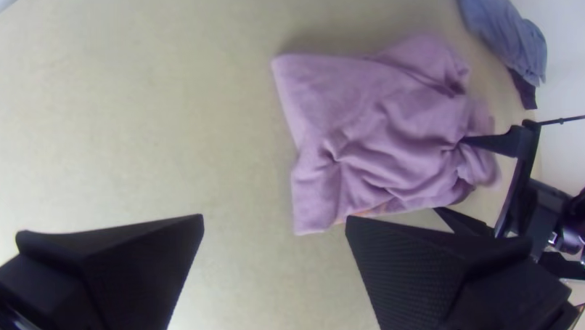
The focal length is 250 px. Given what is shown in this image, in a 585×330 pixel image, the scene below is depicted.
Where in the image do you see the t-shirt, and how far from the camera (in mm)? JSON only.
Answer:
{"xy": [379, 124], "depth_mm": 197}

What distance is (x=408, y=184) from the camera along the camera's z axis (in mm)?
206

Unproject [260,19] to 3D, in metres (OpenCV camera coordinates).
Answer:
(-0.027, -0.133, 0.201)

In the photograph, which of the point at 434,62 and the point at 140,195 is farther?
the point at 434,62

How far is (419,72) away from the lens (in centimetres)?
21.0

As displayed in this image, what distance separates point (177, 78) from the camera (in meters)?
0.18

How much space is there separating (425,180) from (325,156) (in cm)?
10.4

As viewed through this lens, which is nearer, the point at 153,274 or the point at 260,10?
the point at 153,274

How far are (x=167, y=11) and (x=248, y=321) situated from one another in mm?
289

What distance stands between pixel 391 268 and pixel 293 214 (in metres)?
0.13

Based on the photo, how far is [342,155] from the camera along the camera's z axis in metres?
0.19

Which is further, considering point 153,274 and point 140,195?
point 140,195

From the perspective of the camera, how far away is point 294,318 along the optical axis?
20.4 cm

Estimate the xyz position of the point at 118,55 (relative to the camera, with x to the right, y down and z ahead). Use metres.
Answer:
(-0.147, -0.094, 0.161)

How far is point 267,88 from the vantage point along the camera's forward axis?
0.20m

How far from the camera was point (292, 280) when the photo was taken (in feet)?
0.67

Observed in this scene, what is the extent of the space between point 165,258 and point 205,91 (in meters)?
0.15

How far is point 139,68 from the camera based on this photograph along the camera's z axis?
0.17 meters
